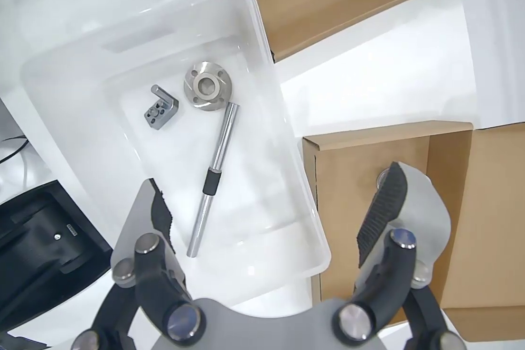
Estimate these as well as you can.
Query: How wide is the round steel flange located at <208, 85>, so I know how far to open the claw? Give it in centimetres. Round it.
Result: 6 centimetres
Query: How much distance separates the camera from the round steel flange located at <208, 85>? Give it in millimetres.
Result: 279 millimetres
